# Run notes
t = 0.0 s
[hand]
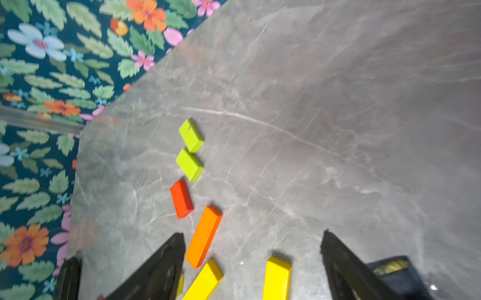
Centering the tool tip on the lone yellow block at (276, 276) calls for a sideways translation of 3.7 centimetres right.
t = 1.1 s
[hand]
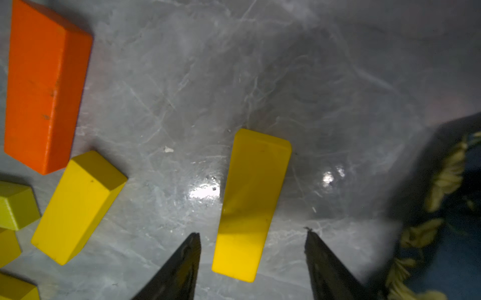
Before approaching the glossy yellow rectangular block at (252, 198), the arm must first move 0.3 centimetres right and 2.3 centimetres up.
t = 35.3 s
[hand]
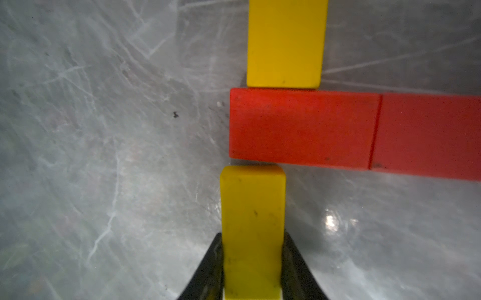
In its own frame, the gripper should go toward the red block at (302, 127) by 2.3 centimetres right and 6.4 centimetres up.
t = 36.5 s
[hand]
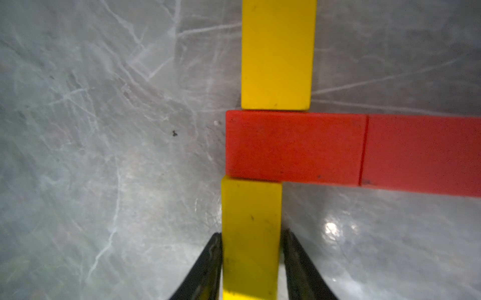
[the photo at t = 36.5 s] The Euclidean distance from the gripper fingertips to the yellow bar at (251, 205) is 2.8 centimetres.
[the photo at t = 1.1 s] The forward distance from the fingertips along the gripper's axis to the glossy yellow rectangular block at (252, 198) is 0.9 centimetres.
